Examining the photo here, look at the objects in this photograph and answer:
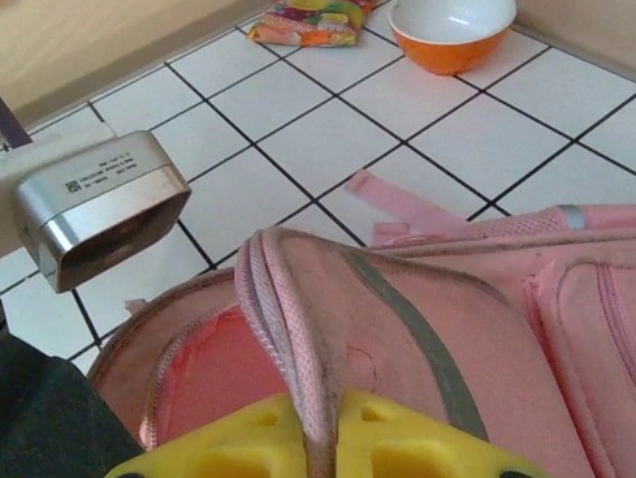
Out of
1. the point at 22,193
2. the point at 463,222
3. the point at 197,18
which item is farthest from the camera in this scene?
the point at 197,18

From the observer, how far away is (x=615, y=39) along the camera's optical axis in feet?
1.601

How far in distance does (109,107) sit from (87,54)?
11.4 cm

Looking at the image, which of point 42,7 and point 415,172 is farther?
point 42,7

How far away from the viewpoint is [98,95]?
1.911 feet

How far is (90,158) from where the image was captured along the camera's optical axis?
144 mm

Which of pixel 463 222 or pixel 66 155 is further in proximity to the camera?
pixel 463 222

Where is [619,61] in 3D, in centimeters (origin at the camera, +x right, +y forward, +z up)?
(28.9, 49.2, 17.0)

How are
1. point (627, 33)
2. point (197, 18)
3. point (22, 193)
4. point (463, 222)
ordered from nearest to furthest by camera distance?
point (22, 193), point (463, 222), point (627, 33), point (197, 18)

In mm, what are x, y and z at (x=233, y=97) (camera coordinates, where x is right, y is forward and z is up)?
(-90, 539, 150)

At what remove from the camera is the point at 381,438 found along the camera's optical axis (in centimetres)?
7.2

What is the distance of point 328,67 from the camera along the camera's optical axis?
54.8 centimetres

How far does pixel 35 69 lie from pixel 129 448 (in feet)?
2.044

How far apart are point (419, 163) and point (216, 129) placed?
205 mm

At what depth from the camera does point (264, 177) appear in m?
0.456

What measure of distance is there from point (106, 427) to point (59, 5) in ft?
2.020

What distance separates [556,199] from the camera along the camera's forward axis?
39.3 cm

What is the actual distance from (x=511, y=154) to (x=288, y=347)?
39.9 cm

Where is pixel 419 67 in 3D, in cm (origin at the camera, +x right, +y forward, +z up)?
(10.4, 52.5, 17.6)

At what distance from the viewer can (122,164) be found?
0.147 meters

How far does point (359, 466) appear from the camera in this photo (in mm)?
65

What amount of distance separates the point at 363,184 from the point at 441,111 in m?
0.114
